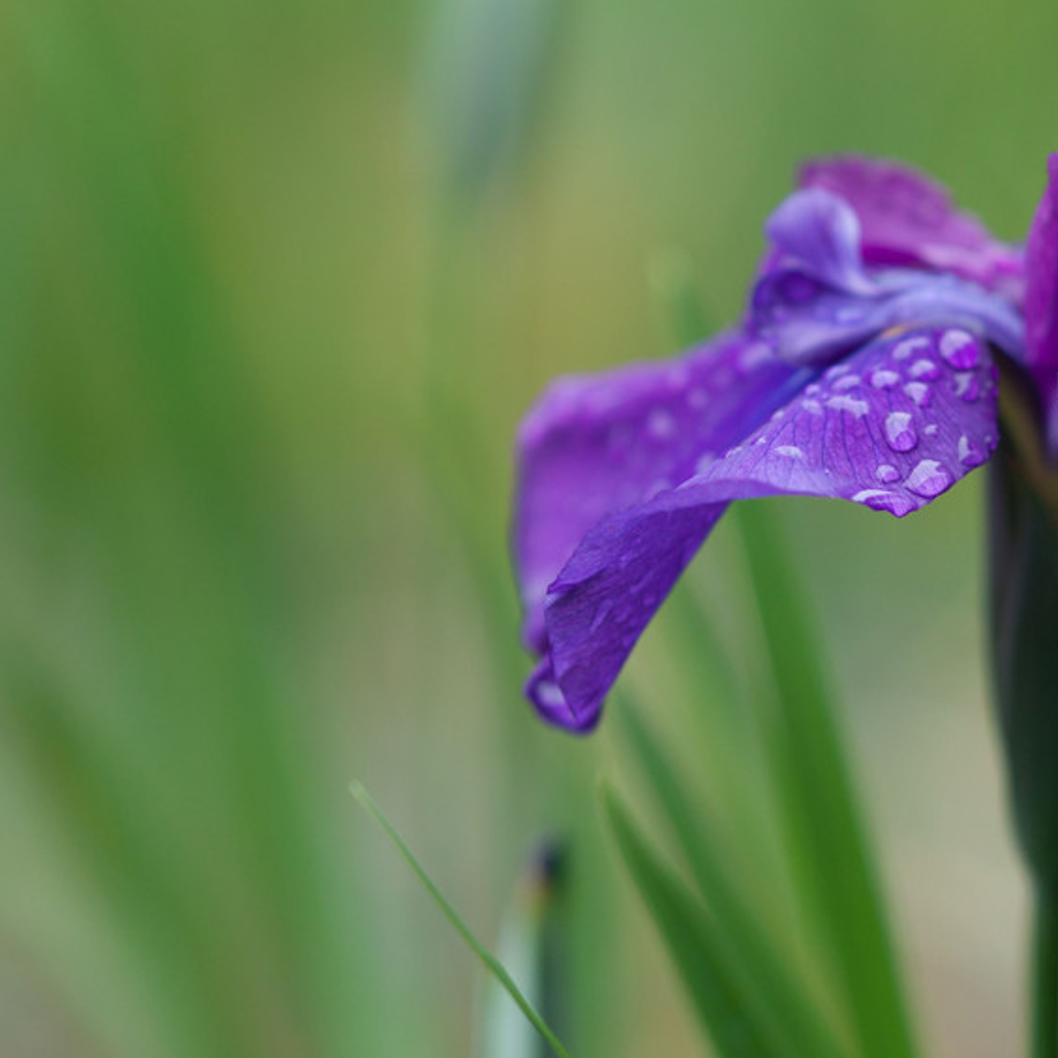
I'm wondering how far the green bud sheath seen at 1040,644 is from the blade of grass seen at 689,942. Use centimeters. Roughly is fine.
Answer:
6 cm.
Give the depth of the green bud sheath seen at 1040,644 relative to the camera. Use centimeters. Roughly is fine.
Answer:
30 cm.
Report the depth value at the blade of grass seen at 689,942. Use centimeters. Roughly is fine.
Answer:
29 cm.
How far back from the lens is the spot at 588,469 in centimeters? Roughly is fine.
Answer:
33 cm.
